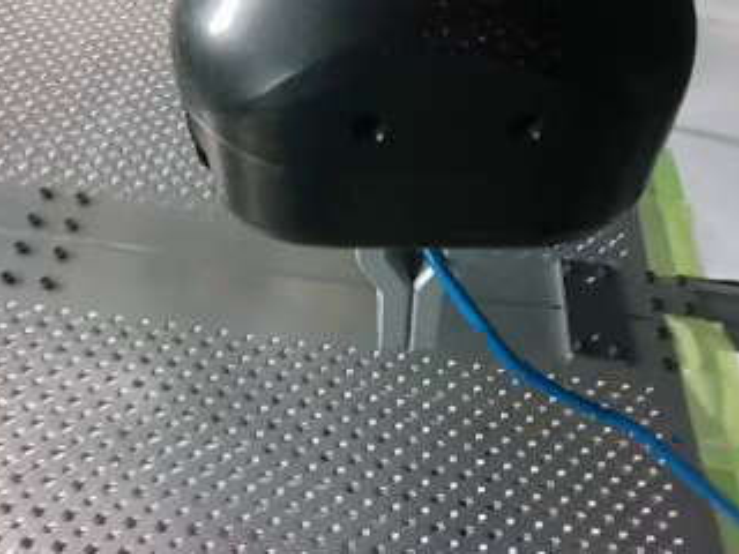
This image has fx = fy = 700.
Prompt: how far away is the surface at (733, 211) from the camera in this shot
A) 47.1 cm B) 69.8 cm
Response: B

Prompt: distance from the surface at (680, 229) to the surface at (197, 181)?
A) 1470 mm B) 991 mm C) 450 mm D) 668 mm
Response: C

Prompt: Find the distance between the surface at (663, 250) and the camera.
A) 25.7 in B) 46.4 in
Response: A

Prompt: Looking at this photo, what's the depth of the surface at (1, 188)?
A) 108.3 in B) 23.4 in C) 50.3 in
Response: B

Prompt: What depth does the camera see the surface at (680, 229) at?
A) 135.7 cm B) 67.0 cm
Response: B

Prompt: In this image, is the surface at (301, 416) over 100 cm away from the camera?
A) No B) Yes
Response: A

